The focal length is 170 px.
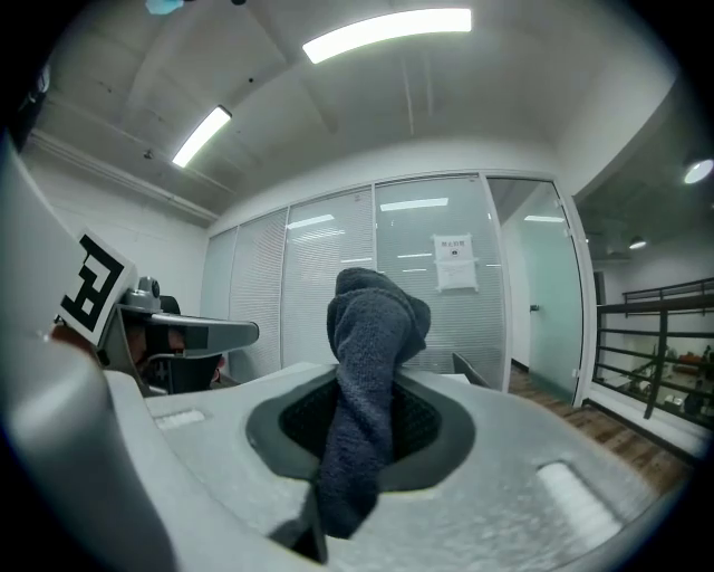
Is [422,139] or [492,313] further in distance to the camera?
[422,139]

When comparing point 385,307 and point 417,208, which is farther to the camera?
point 417,208

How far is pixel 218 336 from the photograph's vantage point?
0.121m

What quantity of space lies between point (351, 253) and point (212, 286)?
281.3 cm

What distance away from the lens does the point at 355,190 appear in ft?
5.905

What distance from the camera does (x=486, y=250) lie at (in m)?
1.282

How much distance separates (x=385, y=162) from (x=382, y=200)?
0.558 meters

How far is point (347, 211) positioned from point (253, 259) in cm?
153.1

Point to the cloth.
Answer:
(370, 336)

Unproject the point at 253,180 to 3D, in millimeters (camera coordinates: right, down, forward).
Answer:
(-1941, -1899, 2589)

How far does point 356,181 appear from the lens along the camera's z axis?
1.819 m

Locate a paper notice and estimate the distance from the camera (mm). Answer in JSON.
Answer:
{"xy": [454, 261], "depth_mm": 1352}

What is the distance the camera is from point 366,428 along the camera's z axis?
61 mm

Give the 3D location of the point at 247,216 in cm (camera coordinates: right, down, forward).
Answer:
(-186.0, -110.9, 244.6)

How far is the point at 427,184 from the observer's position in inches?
60.13

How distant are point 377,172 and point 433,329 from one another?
5.759ft

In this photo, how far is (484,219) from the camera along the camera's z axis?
4.325 ft

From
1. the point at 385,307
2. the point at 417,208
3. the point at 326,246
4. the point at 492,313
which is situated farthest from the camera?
the point at 326,246

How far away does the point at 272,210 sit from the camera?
2.217 m
